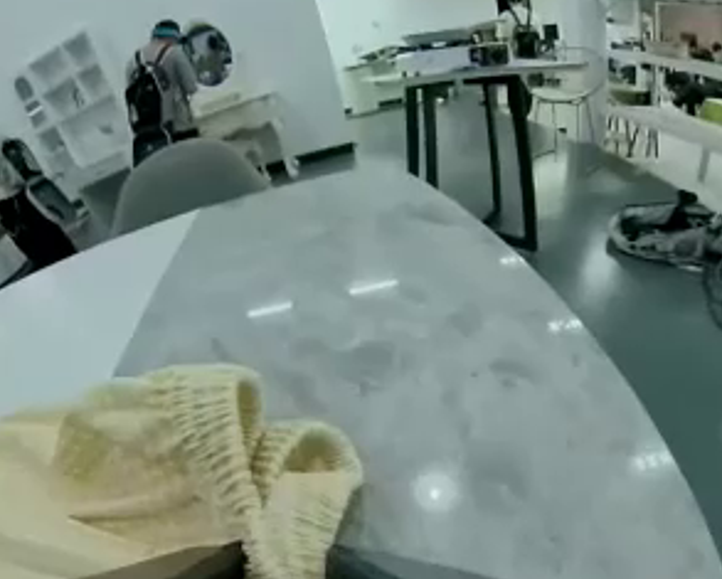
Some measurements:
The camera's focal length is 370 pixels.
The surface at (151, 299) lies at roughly 10.6 in from the camera.
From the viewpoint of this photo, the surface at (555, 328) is 6.6 in away.
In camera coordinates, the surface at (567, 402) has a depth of 5.3 in.
